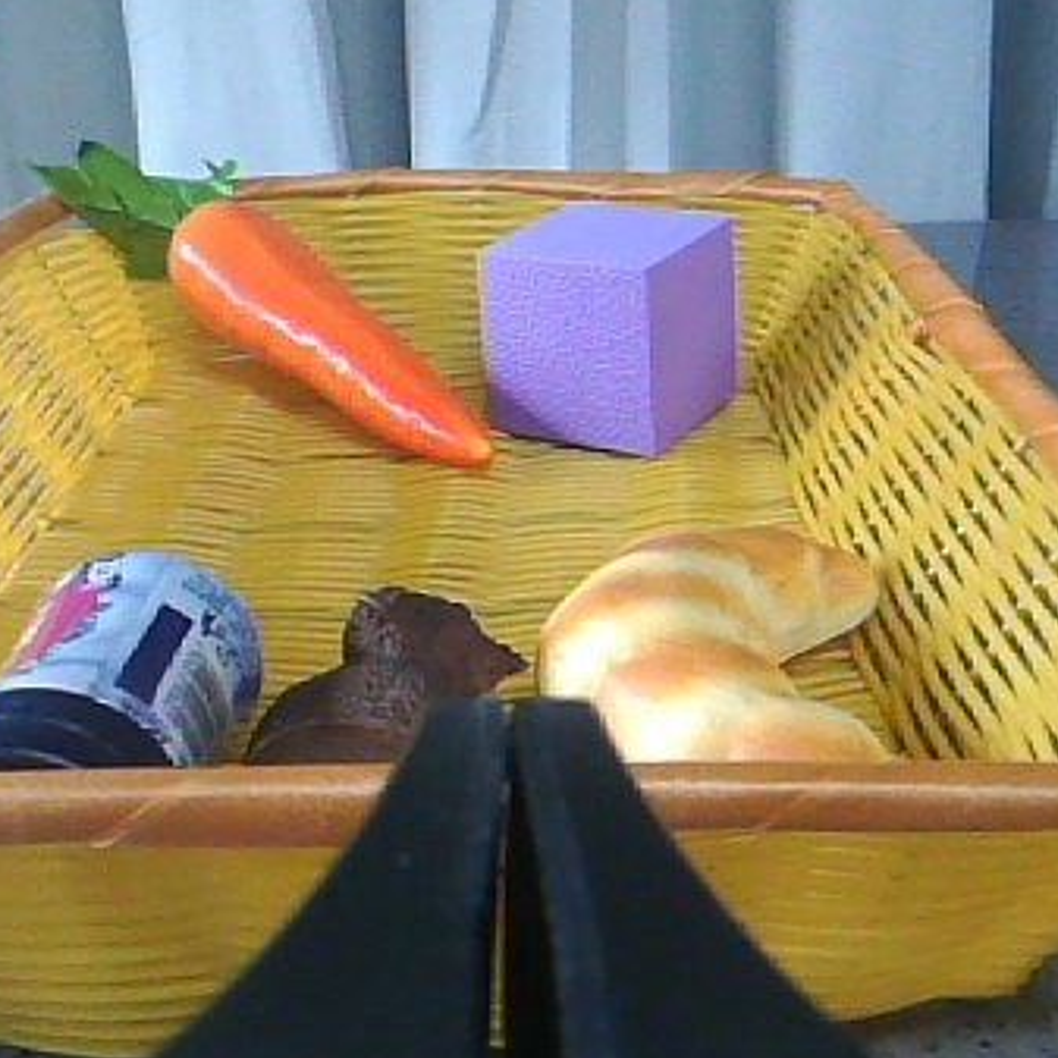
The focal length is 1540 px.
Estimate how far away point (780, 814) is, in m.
0.209
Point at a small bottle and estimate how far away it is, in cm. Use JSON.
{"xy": [133, 667], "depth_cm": 26.9}
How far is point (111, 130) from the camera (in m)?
0.789
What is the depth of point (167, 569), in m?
0.299
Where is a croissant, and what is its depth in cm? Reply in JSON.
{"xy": [679, 629], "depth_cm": 29.5}
